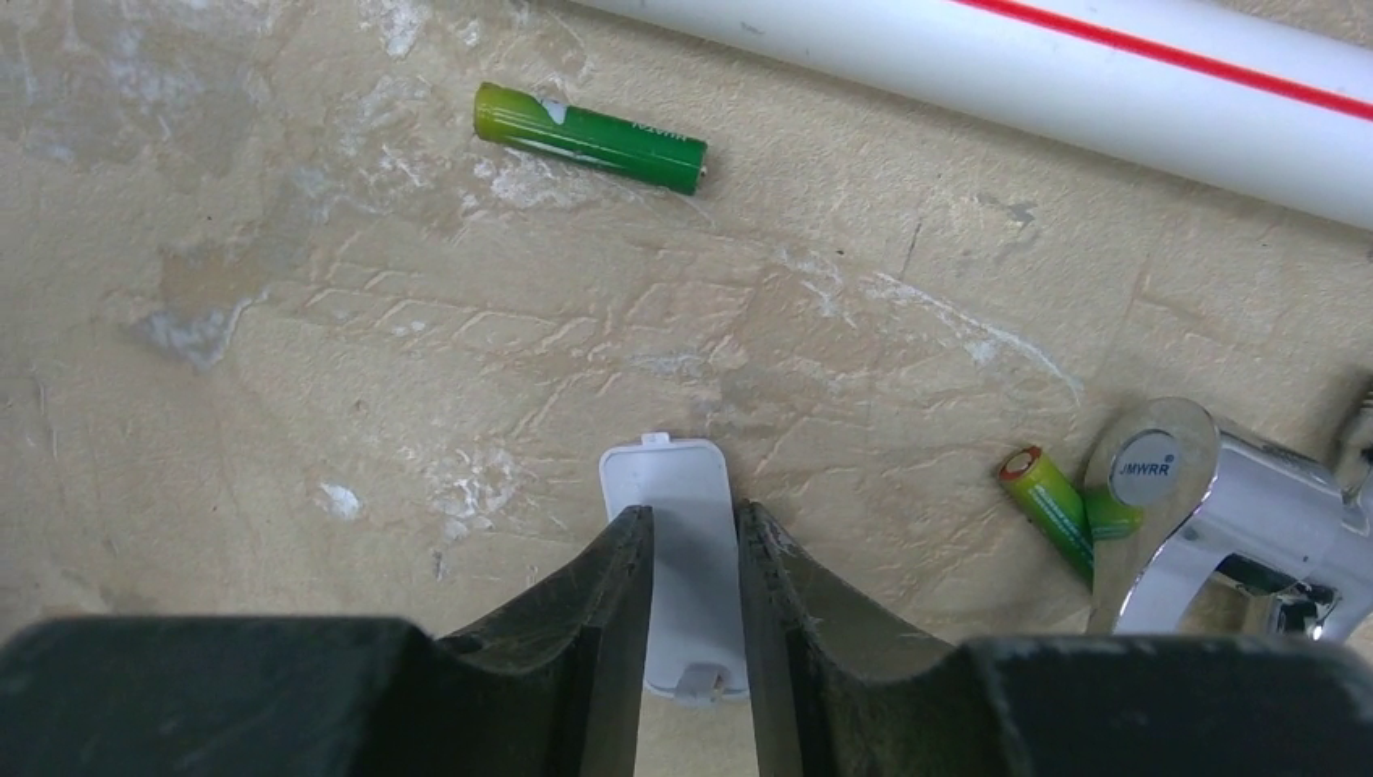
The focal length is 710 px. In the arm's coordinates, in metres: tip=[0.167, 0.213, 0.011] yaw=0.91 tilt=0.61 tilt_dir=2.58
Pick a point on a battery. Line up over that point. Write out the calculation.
Battery: at (527, 122)
Going straight down, the gripper lands at: (691, 515)
Gap right in the image: about -0.029 m
Gap up in the image: about 0.079 m
Image right, in the arm's axes = (cos(yaw), sin(yaw)) = (cos(0.91), sin(0.91)) = (0.614, 0.790)
Image up, in the arm's axes = (-sin(yaw), cos(yaw)) = (-0.790, 0.614)
Move = gap right * image right + gap up * image up = -0.029 * (0.614, 0.790) + 0.079 * (-0.790, 0.614) = (-0.080, 0.026) m
New position = tip + move = (0.167, 0.213) + (-0.080, 0.026) = (0.087, 0.239) m
Distance to move = sqrt((-0.080)^2 + 0.026^2) = 0.084 m
Lined up before moving (within 0.02 m)? 0.084 >= 0.02, so no
